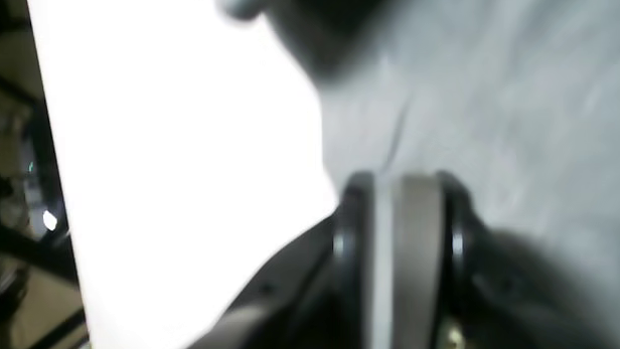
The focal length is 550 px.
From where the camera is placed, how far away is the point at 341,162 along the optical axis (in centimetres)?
17.3

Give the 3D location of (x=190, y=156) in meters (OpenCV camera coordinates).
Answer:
(-0.049, -0.007, 0.245)

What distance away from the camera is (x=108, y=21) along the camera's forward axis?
319 millimetres

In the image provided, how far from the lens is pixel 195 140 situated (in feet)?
0.796

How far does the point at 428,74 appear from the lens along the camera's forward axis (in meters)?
0.150

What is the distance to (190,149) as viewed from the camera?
9.66 inches

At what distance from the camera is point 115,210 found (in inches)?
11.80

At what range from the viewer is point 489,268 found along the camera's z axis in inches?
3.40

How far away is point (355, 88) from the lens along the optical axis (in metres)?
0.171

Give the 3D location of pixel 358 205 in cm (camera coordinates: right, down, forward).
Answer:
(0.9, 0.6, 9.8)

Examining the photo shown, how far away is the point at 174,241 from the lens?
0.828 feet

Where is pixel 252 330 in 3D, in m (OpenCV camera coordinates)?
(-0.008, 0.022, 0.076)
